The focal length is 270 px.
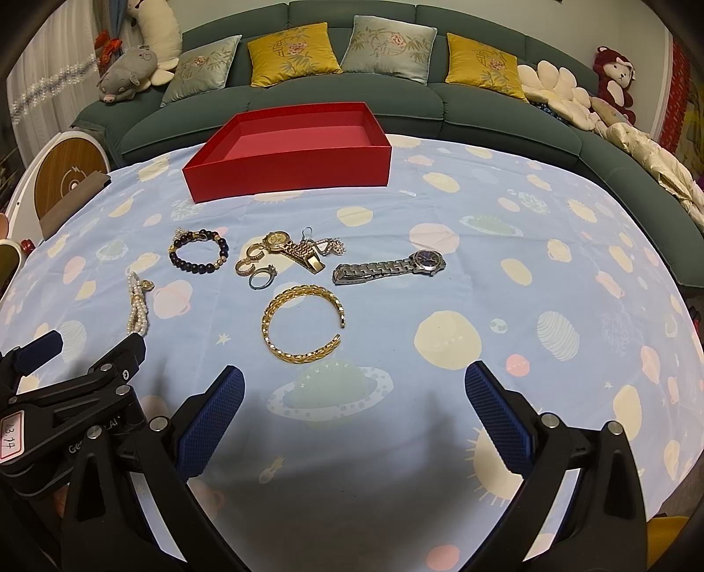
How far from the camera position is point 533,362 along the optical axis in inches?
6.24

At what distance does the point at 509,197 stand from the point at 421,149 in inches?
6.19

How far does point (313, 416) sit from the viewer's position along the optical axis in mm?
142

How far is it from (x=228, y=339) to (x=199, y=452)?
11.7 cm

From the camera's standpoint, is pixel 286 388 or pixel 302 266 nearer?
pixel 286 388

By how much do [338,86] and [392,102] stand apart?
0.22 meters

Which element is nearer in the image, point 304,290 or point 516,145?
point 304,290

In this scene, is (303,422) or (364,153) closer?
(303,422)

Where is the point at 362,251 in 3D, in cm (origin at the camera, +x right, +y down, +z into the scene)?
(0.9, -2.9, 22.9)

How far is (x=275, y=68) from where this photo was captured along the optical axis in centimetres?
89.8

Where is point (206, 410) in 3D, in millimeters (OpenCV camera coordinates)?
(-48, 41, 73)

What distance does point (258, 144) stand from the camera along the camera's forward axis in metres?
0.39

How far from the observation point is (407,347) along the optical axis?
17.1 centimetres

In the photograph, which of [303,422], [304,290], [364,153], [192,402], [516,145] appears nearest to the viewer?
[192,402]

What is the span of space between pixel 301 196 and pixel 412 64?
1.15 meters

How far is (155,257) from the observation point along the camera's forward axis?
22.6cm

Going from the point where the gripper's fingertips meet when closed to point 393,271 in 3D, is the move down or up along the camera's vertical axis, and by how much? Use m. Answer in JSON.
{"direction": "up", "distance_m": 0.048}

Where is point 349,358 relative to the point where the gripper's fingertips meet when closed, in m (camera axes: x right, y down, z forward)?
(-0.003, 0.009, 0.038)

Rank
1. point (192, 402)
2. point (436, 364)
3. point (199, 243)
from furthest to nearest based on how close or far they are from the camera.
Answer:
point (199, 243)
point (436, 364)
point (192, 402)

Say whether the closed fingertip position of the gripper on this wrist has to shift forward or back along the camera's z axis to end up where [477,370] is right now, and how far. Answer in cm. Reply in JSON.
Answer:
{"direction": "back", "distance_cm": 3.0}

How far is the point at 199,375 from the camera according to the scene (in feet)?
0.50

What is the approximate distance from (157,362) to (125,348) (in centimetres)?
5.7

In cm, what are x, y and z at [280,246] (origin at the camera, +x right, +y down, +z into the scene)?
(-6.2, -3.3, 22.6)

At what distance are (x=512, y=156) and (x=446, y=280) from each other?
0.38 metres

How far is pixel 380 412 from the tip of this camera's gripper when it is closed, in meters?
0.04

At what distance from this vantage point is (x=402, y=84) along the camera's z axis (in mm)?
831

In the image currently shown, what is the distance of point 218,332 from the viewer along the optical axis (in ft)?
0.58
